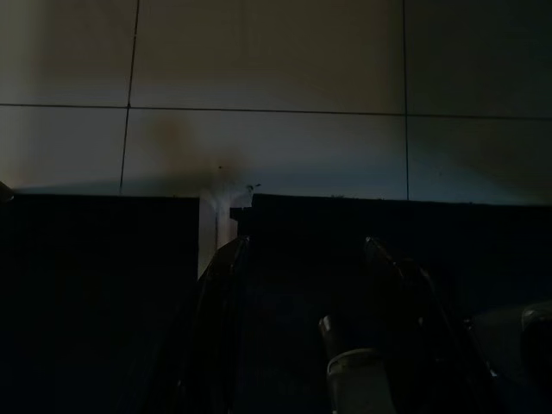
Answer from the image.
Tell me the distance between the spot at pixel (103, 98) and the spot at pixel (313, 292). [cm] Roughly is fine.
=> 55
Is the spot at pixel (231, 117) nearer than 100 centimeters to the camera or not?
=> Yes
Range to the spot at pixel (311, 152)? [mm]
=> 666
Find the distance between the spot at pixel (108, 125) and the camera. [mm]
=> 674
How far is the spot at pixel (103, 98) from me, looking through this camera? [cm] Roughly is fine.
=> 69
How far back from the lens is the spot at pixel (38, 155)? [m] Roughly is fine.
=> 0.66
